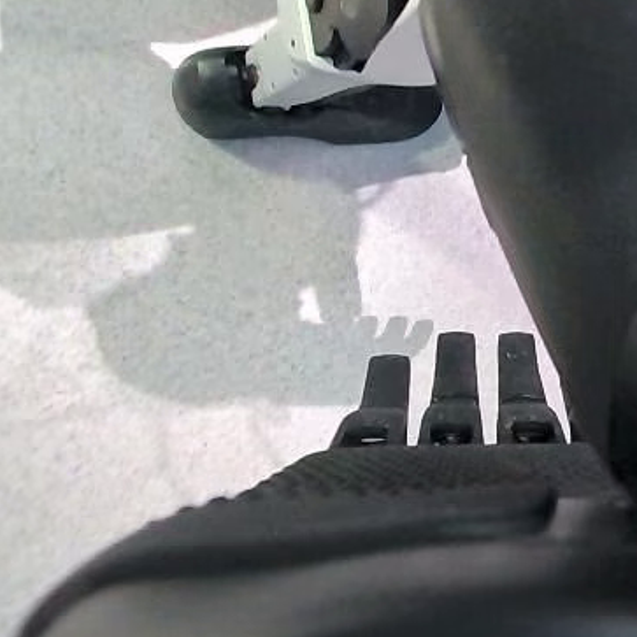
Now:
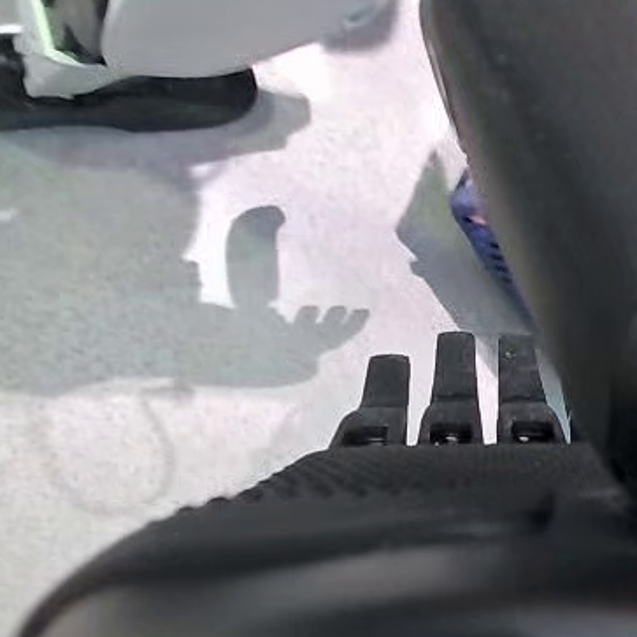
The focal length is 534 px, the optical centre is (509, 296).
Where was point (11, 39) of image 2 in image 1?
[245, 51]
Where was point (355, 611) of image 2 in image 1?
on the gripper
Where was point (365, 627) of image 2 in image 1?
on the gripper
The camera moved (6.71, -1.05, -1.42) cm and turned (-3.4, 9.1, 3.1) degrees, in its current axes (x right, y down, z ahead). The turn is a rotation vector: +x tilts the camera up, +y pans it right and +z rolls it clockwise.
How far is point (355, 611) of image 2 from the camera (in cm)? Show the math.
Match in image 1: it moves with the camera, so can't triangulate
Estimated depth ≈ 5.1 cm
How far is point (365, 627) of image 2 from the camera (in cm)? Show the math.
Match in image 1: it moves with the camera, so can't triangulate
Estimated depth ≈ 5.0 cm
